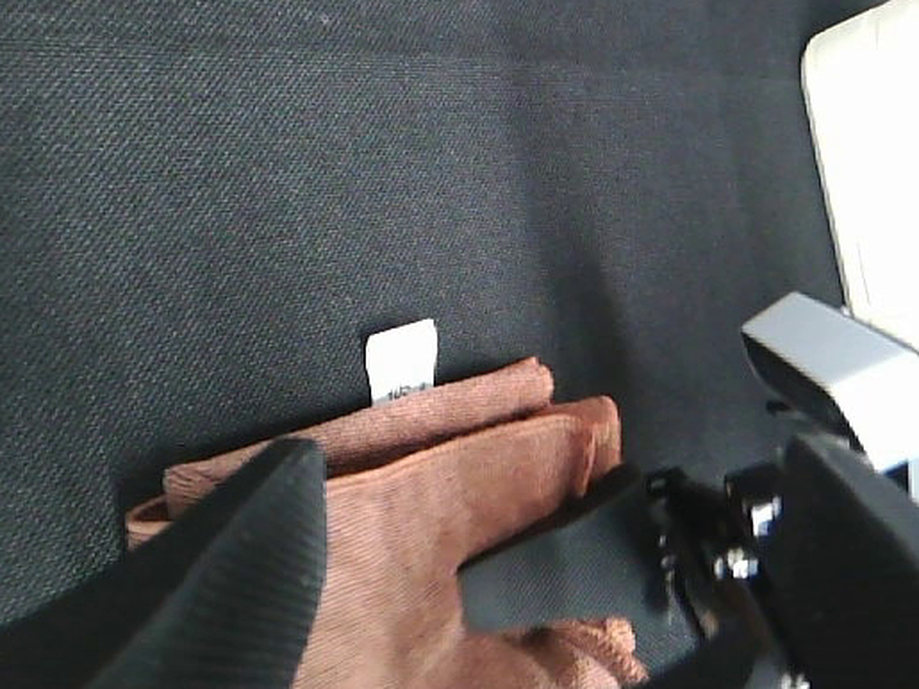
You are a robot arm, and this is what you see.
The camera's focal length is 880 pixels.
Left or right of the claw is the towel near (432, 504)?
left

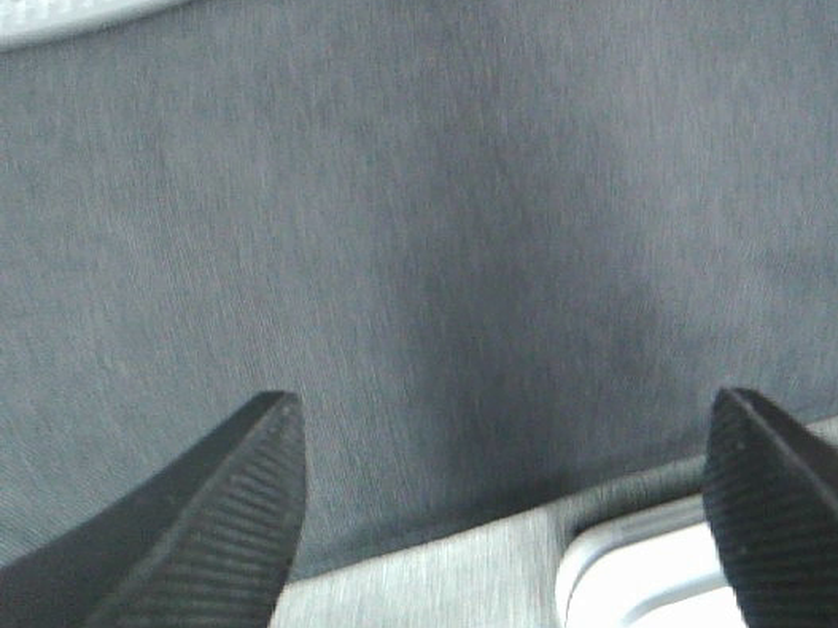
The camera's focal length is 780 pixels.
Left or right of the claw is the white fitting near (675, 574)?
right

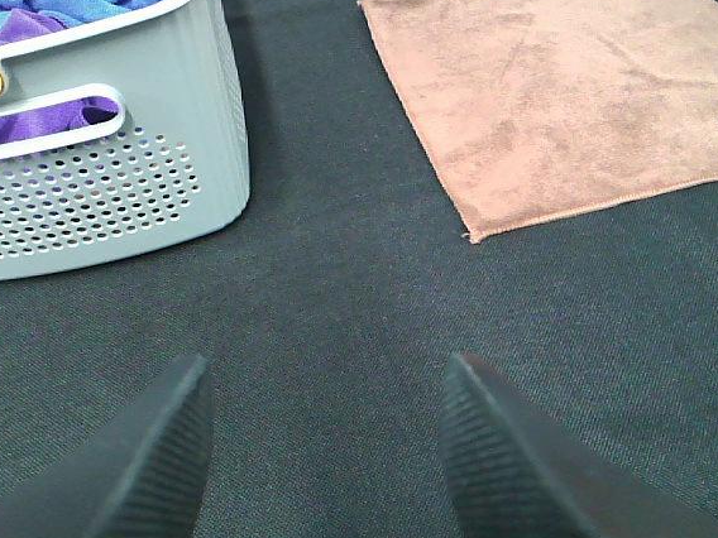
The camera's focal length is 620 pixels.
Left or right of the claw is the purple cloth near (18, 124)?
left

